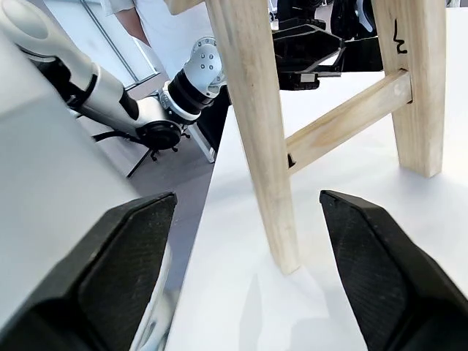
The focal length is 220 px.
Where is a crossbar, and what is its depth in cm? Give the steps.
Location: (344, 121)
Endpoints: (339, 106), (356, 134)
Size in the image = √((356 - 339)² + (134 - 106)²) = 33 px
Real size ≈ 3.0 cm
Distance = focal length × real size / size in the image = 220 × 3.0 / 33 = 20.0 cm
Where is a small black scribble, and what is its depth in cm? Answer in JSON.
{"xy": [400, 44], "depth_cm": 18.8}
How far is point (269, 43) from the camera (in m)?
0.120
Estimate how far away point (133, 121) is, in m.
0.343
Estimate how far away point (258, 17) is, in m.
0.112
